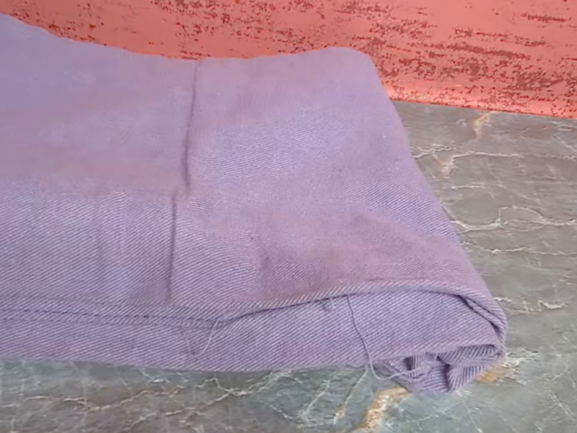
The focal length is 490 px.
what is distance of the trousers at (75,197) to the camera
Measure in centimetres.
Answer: About 22.9 cm.
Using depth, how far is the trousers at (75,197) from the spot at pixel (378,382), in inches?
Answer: About 6.4 in.
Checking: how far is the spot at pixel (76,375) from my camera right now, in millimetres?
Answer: About 215 mm.
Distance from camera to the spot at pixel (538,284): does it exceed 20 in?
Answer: No.
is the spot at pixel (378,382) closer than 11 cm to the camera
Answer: No.
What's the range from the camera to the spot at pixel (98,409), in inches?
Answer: About 8.1 in.
